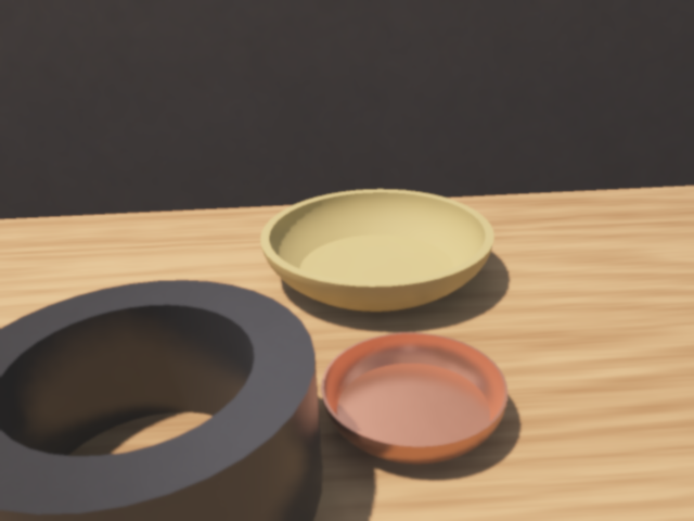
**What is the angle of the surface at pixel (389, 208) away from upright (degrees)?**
31 degrees

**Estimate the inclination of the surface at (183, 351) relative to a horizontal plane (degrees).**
90 degrees

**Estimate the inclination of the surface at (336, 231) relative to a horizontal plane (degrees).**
41 degrees

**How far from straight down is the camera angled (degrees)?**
63 degrees

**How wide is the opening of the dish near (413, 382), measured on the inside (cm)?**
6.6 centimetres

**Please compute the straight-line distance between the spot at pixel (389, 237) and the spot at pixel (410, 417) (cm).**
15.7 centimetres

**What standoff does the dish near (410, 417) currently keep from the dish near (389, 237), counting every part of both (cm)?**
2.4 centimetres

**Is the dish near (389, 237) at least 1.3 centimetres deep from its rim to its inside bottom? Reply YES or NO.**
YES

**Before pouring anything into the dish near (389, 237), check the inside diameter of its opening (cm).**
10.9 centimetres

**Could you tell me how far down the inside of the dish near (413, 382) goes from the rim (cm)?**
1.1 centimetres

